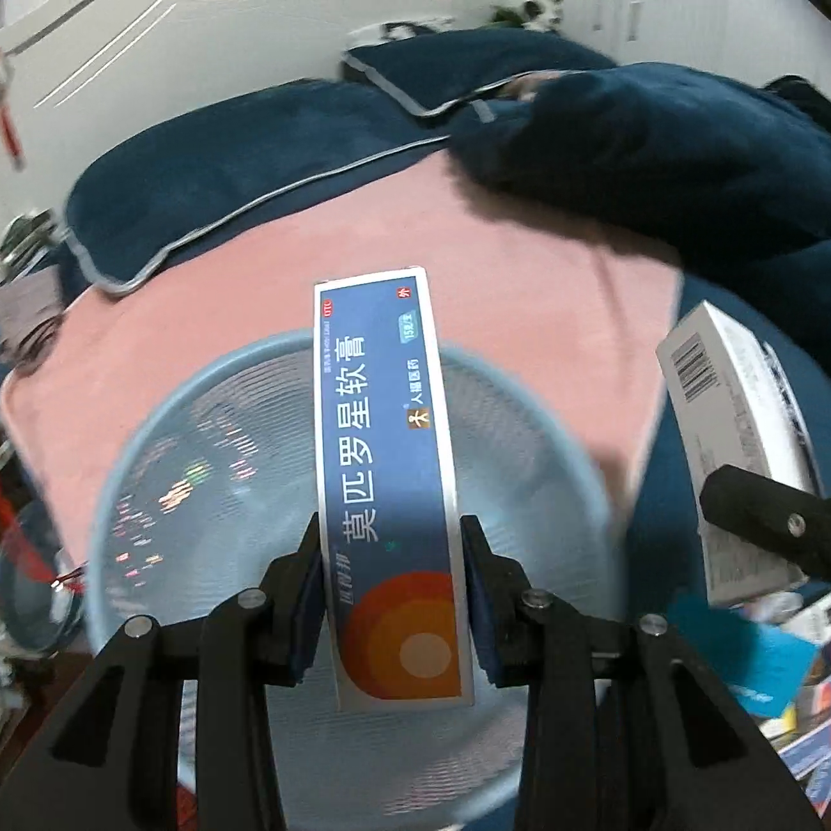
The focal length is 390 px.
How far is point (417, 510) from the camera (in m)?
0.100
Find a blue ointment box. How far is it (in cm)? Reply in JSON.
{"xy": [385, 461], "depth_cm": 10.4}
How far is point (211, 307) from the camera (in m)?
0.307
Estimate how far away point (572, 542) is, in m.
0.149
